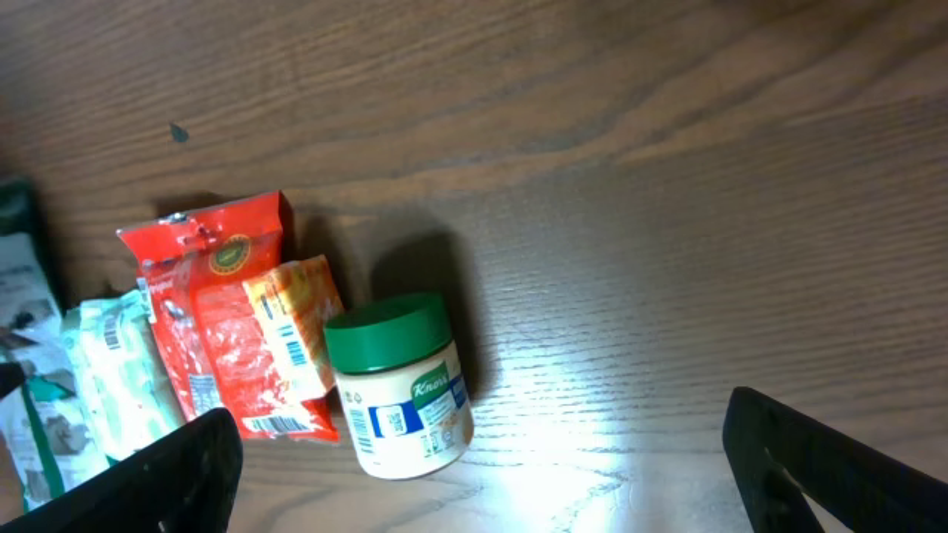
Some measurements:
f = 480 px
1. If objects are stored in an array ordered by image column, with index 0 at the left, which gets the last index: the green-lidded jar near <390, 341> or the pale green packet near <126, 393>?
the green-lidded jar
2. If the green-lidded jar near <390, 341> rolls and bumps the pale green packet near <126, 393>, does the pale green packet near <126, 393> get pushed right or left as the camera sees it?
left
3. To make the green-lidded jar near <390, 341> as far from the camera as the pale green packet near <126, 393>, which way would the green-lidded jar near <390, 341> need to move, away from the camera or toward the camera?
away from the camera
